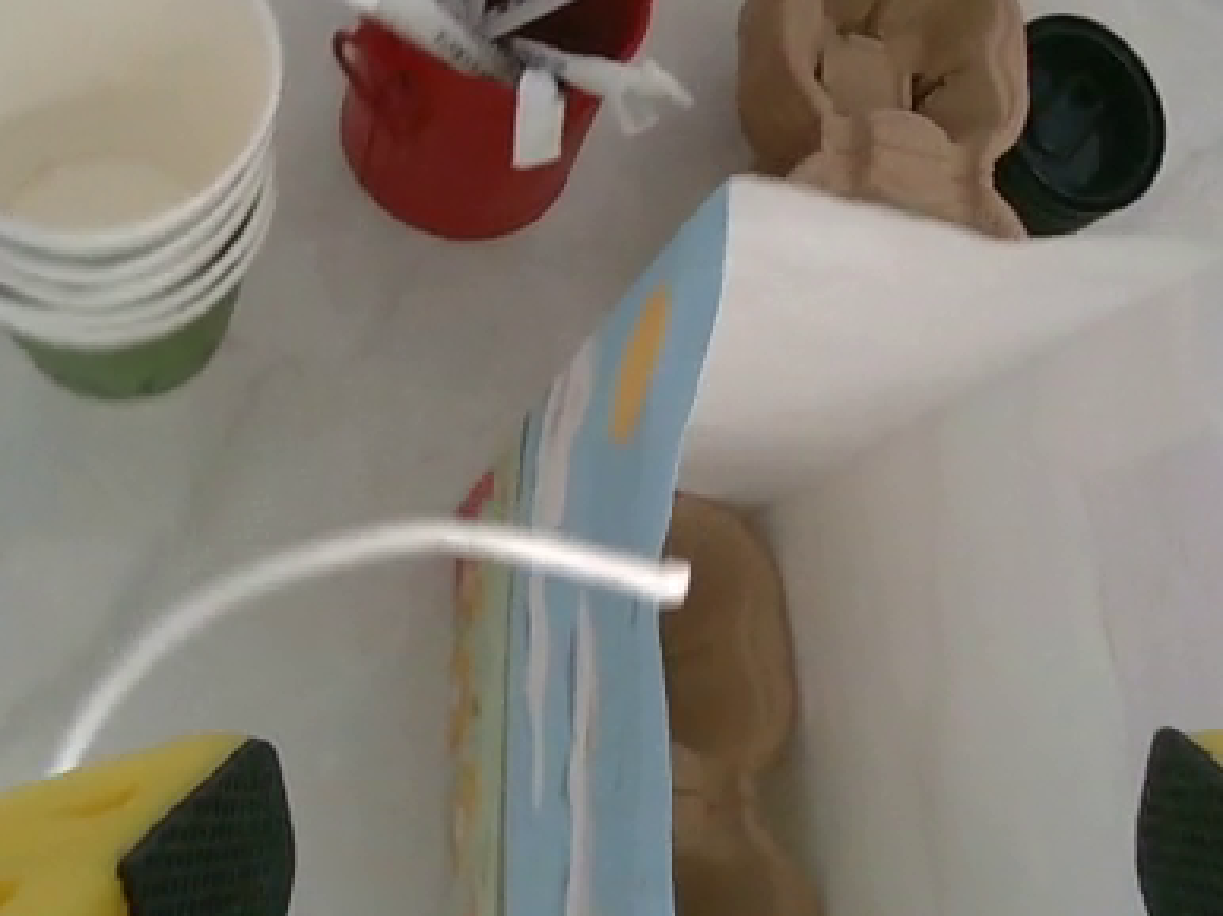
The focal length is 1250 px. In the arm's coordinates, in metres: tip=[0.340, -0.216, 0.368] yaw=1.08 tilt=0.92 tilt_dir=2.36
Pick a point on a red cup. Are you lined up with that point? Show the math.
Red cup: at (422, 125)
Where the gripper would land if lowered straight down: (322, 854)
Error right in the image ~ -0.001 m
Error up in the image ~ 0.216 m
Image right, in the arm's axes = (cos(yaw), sin(yaw)) = (cos(1.08), sin(1.08)) = (0.471, 0.882)
Image up, in the arm's axes = (-sin(yaw), cos(yaw)) = (-0.882, 0.471)
Move = error right * image right + error up * image up = -0.001 * (0.471, 0.882) + 0.216 * (-0.882, 0.471) = (-0.191, 0.101) m
Goal = tip + move = (0.340, -0.216) + (-0.191, 0.101) = (0.149, -0.115) m
Distance to move = sqrt((-0.191)**2 + 0.101**2) = 0.216 m
Lined up (within 0.02 m)? 0.216 >= 0.02, so no
